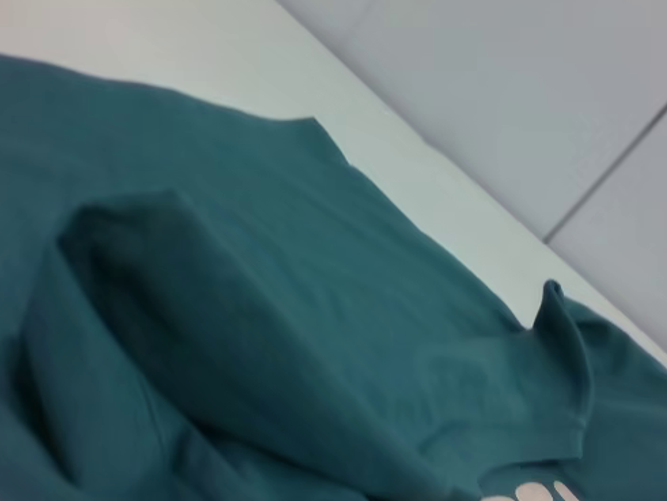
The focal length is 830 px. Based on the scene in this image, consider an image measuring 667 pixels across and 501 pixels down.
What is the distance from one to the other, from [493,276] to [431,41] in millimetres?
431

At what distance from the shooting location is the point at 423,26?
3.441 feet

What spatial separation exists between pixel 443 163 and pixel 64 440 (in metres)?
0.753

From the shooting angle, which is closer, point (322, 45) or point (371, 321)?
point (371, 321)

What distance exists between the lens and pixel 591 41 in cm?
94.5

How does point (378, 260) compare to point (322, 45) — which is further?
point (322, 45)

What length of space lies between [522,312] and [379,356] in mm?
267

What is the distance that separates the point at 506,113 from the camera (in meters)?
0.996

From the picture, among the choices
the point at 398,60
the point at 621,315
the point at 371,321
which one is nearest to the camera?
the point at 371,321

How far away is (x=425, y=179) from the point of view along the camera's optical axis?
0.852 metres

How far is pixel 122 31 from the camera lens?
0.623 metres

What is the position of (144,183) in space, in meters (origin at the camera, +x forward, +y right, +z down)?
(0.436, -0.100, -0.035)

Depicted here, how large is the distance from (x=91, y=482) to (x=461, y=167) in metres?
0.811

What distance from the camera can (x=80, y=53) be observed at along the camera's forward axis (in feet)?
1.746

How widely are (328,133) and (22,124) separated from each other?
1.064 ft

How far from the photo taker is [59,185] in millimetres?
379

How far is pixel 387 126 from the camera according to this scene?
0.943 metres

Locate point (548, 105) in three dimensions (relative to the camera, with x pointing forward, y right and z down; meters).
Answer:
(0.970, 0.245, -0.166)

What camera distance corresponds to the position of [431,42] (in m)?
1.044

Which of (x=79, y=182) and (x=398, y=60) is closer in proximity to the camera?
(x=79, y=182)

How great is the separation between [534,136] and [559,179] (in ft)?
0.193

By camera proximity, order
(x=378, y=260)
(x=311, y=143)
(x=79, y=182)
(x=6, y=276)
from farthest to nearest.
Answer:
(x=311, y=143) → (x=378, y=260) → (x=79, y=182) → (x=6, y=276)

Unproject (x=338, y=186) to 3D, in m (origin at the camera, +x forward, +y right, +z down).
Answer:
(0.621, 0.004, -0.048)
